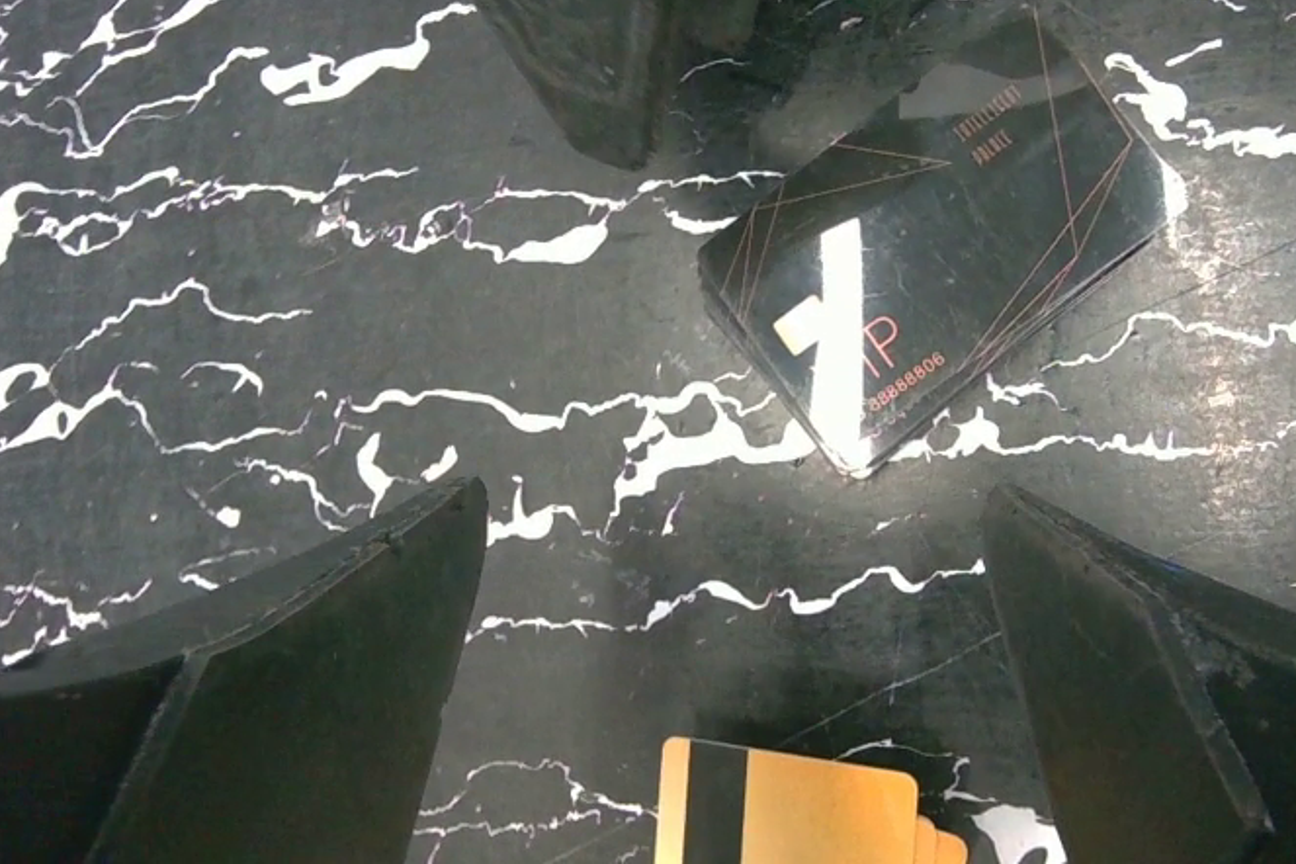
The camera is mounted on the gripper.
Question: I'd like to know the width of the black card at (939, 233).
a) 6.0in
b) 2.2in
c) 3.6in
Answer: b

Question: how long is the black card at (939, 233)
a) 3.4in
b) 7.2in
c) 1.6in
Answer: a

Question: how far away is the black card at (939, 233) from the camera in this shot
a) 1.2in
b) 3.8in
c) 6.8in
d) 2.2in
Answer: c

